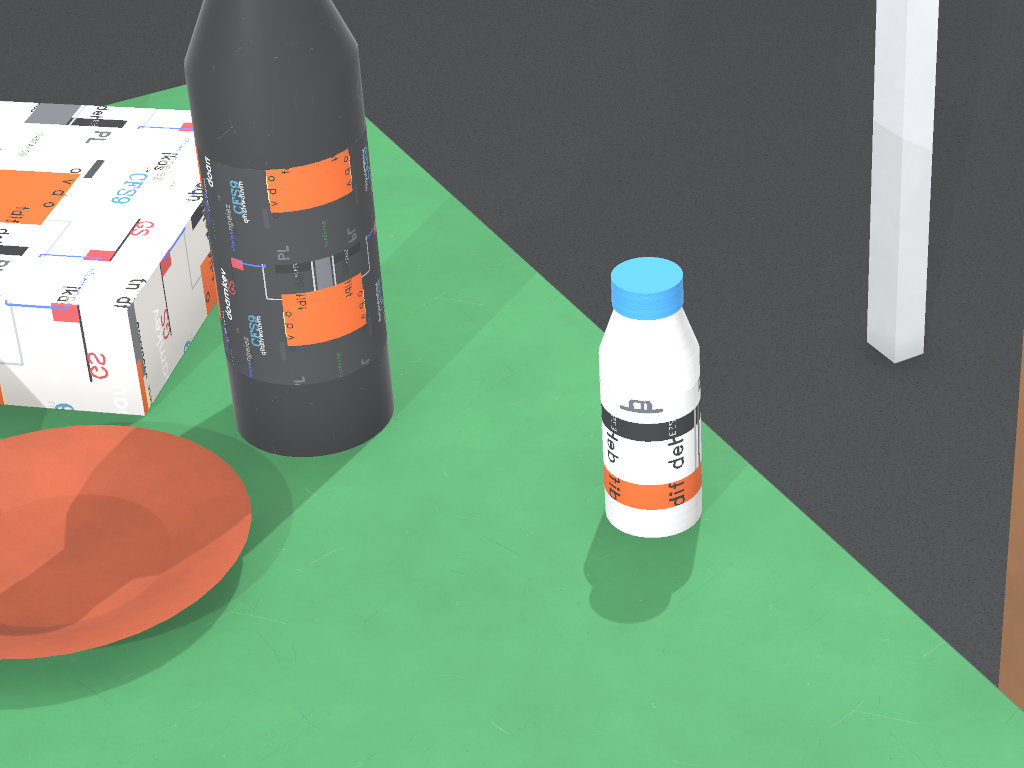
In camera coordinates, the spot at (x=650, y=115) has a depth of 3.375 meters.
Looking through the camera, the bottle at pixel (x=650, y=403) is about 0.992 meters away.
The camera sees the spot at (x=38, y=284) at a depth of 1.126 meters.
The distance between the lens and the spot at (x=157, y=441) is 1.086 meters.
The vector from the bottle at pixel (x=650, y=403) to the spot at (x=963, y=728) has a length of 0.187 meters.
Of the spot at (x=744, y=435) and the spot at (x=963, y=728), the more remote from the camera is the spot at (x=744, y=435).
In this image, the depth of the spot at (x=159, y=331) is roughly 1.145 meters.
